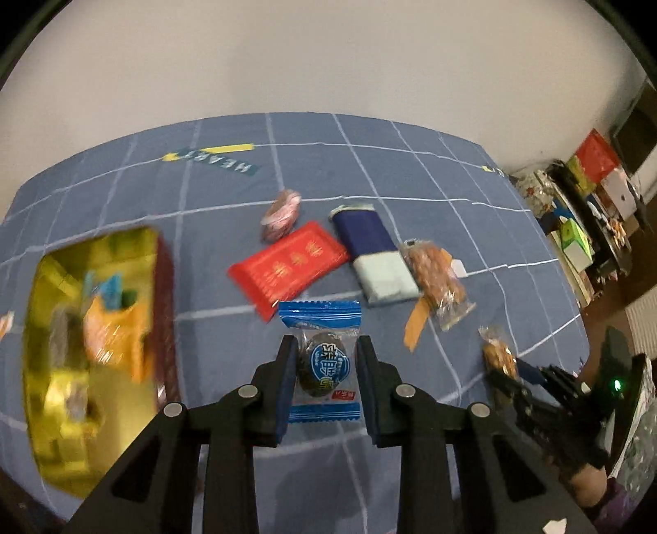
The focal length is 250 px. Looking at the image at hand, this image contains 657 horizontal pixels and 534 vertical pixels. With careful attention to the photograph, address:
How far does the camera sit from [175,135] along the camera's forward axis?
12.43 inches

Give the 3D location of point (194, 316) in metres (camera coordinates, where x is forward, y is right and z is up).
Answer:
(0.201, -0.119, -0.033)

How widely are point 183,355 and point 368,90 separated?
0.504m

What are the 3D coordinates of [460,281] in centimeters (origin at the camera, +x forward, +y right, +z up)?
(27.5, 16.0, -0.3)

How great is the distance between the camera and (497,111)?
42.5cm

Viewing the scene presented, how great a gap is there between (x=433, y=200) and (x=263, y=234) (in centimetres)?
25.2

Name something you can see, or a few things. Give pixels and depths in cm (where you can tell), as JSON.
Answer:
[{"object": "pink candy", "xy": [281, 212], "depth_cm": 23.4}, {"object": "navy-and-mint packet", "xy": [375, 258], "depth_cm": 24.3}, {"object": "blue checked tablecloth", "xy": [411, 171], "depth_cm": 36.4}, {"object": "open gold-lined tin", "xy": [127, 428]}, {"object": "red packet", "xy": [289, 265], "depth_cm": 22.8}, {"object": "blue-wrapped candy", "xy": [323, 362], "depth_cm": 10.8}]

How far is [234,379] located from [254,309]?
2.53 inches

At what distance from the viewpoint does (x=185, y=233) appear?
238mm

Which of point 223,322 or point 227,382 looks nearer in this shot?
point 227,382

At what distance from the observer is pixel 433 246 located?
0.886ft

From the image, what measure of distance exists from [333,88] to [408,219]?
291mm

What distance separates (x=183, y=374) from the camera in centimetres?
17.6

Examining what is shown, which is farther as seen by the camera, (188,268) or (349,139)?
(349,139)

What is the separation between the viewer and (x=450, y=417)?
64 mm

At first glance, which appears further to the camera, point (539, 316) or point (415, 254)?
point (539, 316)

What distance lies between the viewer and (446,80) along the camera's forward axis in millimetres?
358

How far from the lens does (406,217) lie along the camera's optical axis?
309mm
